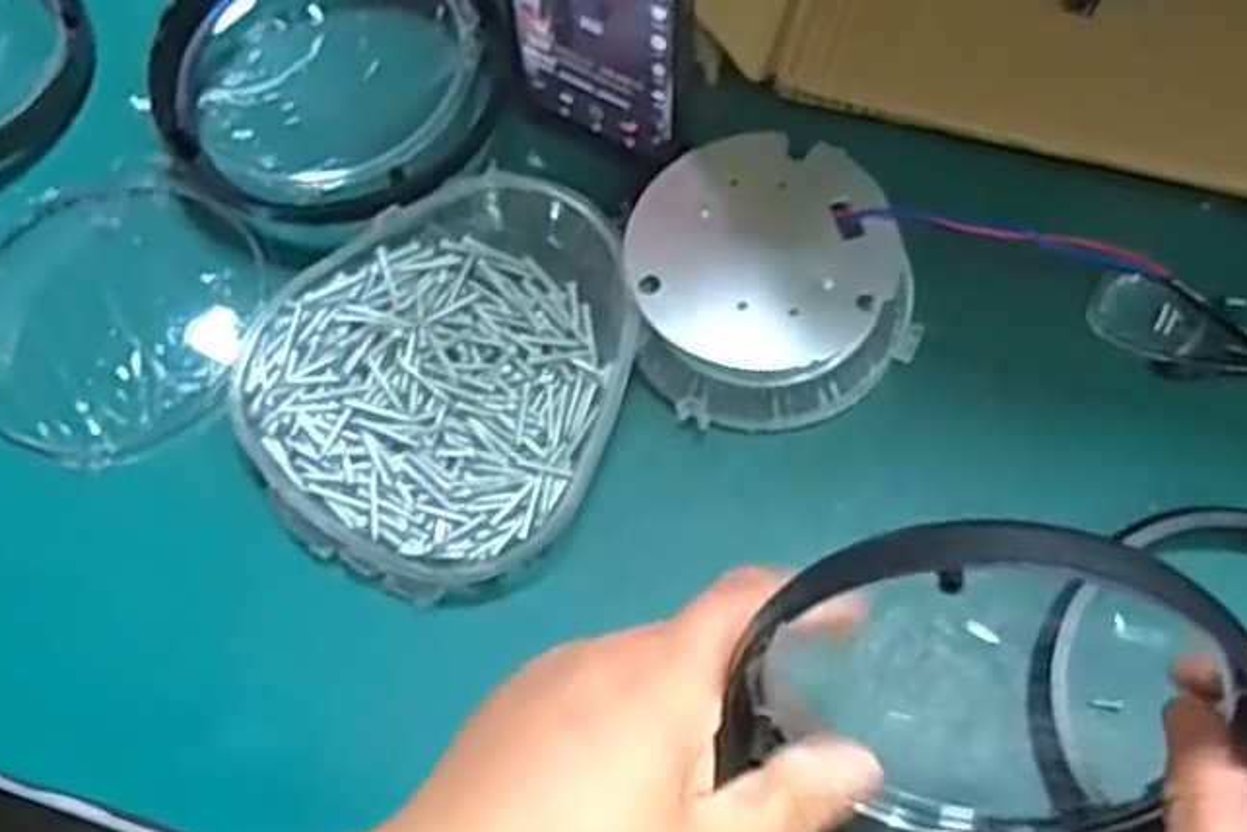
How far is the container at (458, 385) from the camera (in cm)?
44.1
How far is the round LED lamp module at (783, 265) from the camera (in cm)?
44.7
